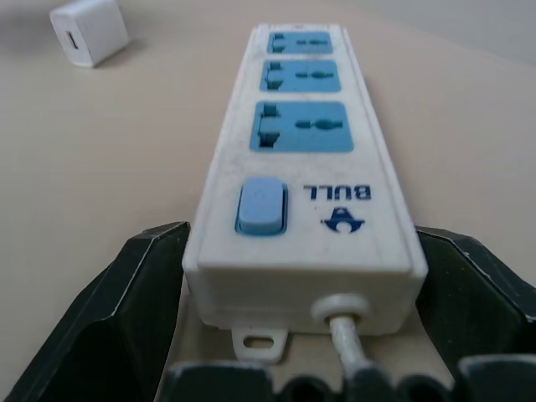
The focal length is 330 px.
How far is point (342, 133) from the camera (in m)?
0.106
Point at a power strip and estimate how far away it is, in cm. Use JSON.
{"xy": [304, 240], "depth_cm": 7.5}
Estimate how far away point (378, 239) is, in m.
0.075
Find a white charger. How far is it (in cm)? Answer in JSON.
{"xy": [90, 29], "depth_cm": 23.1}
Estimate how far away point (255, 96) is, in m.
0.123
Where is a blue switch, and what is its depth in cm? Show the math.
Position in the image: (263, 197)
Edges: (239, 204), (285, 207)
Span in pixels = sqrt((285 - 239)^2 + (207 - 204)^2) = 46 px
Actual span ≈ 1.1 cm
Depth = focal length * actual span / span in pixels = 330 * 1.1 / 46 = 7.9 cm
